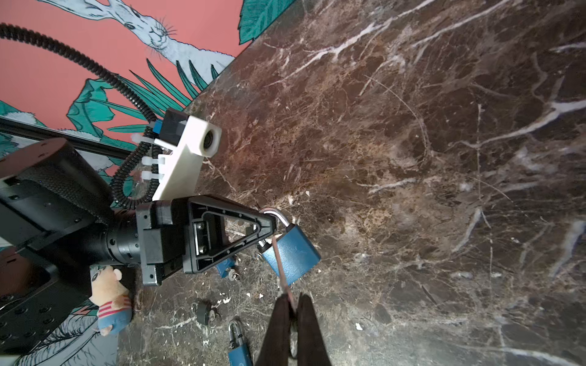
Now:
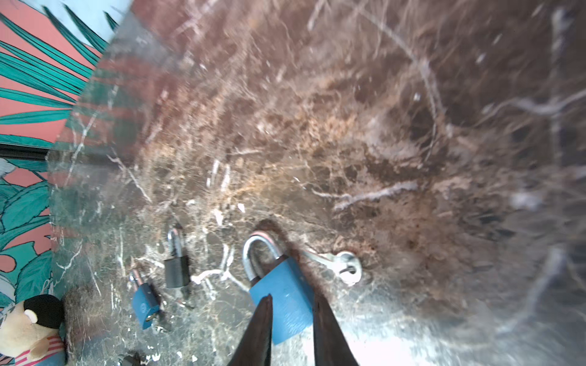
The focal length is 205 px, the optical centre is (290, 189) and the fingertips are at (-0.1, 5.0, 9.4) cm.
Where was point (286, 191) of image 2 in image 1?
[339, 183]
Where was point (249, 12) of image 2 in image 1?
[323, 81]
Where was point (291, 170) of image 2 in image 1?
[343, 171]
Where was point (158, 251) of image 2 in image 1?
[238, 224]
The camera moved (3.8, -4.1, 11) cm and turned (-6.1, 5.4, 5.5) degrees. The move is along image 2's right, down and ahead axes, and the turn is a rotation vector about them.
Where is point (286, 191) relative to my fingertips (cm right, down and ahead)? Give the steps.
In image 1: (339, 183)
Lens distortion: small
Corrected for the turn = (339, 183) rotated by (6.1, -5.4, -5.5) degrees = (318, 158)
Disparity in y = 158 - 191 = -33 px
Pixels from centre = 158 - 189 = -31 px
Depth = (focal length * move down - pixels from centre * move ahead) / disparity = (205 * (-4.1) - (-31) * 11) / (-33) = (-840.5 - (-341)) / (-33) = -499.5 / (-33) = 15.1 cm
Right of the camera = (x - centre x) * depth / focal length = (286 - 290) * 15.1 / 205 = -0.3 cm
Down from the camera = (y - centre y) * depth / focal length = (191 - 189) * 15.1 / 205 = 0.1 cm
From the fingertips = (right, down, depth) - fingertips = (-0.3, 0.1, 15.1) - (-0.1, 5.0, 9.4) = (-0.2, -4.9, 5.7) cm
Is that point where the fingertips would close? no
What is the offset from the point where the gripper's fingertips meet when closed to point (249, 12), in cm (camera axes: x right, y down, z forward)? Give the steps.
In image 1: (323, 81)
Lens distortion: small
Corrected for the turn = (323, 81) rotated by (6.1, -5.4, -5.5) degrees = (293, 51)
Disparity in x = 293 - 249 = 44 px
Pixels from centre = 293 - 290 = 3 px
Depth = (focal length * move right - pixels from centre * move ahead) / disparity = (205 * 3.8 - 3 * 11) / 44 = (779 - 33) / 44 = 746 / 44 = 17.0 cm
Right of the camera: about -3.4 cm
Down from the camera: about -13.8 cm
From the fingertips = (right, down, depth) - fingertips = (-3.4, -13.8, 17.0) - (-0.1, 5.0, 9.4) = (-3.3, -18.8, 7.6) cm
Is that point where the fingertips would close? no
